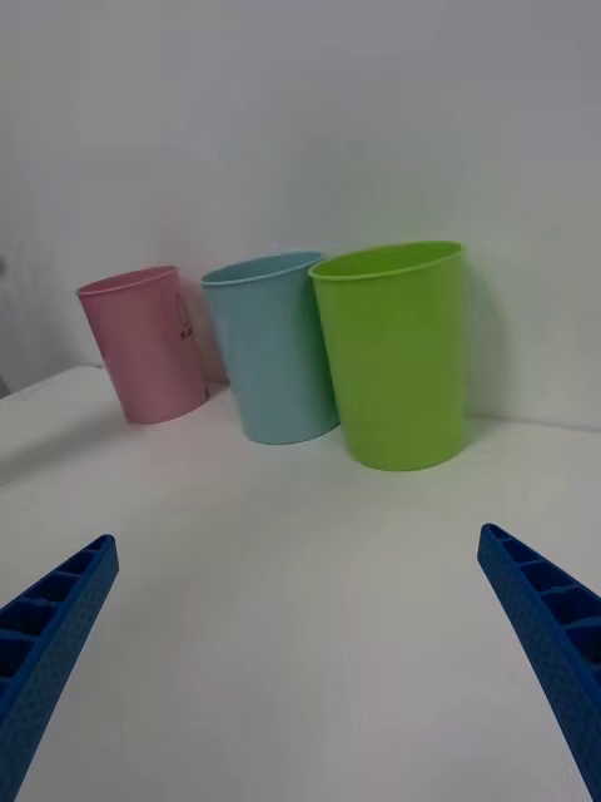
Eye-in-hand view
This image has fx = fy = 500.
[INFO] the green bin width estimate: 0.136 meters
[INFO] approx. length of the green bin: 0.248 meters
